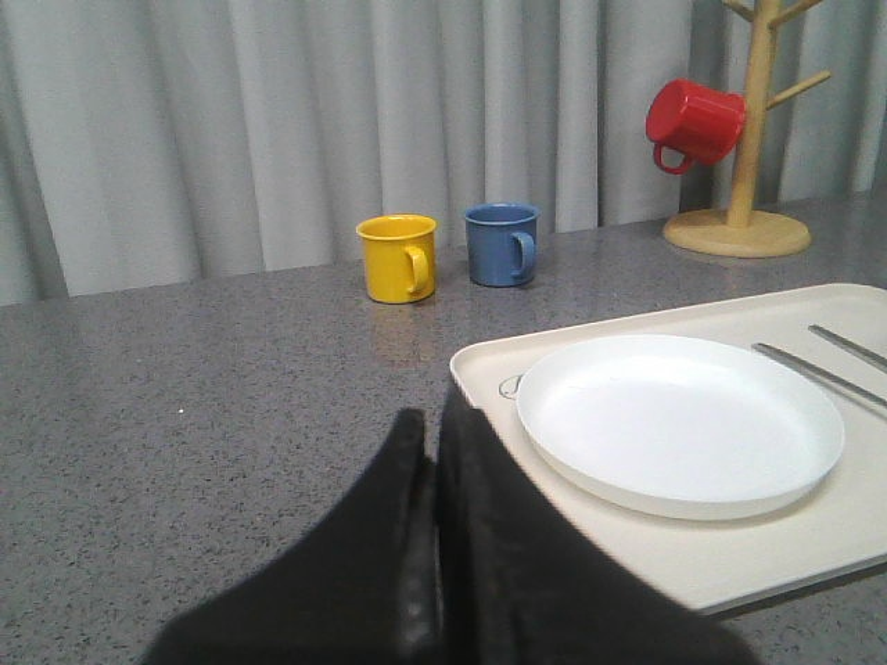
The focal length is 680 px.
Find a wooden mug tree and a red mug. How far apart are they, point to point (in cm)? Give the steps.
Wooden mug tree: pixel (743, 232), depth ≈ 75.3 cm
Red mug: pixel (697, 121), depth ≈ 67.4 cm
Difference in the image plane ≈ 12.9 cm
Depth difference = 75.3 - 67.4 = 7.9 cm
Total distance = √(difference in the image plane² + depth difference²) = √(12.9² + 7.9²) = 15.1 cm
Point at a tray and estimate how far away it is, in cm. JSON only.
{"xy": [715, 567], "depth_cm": 31.4}
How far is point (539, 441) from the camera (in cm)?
38.5
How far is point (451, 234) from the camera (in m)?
0.806
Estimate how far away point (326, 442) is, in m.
0.429
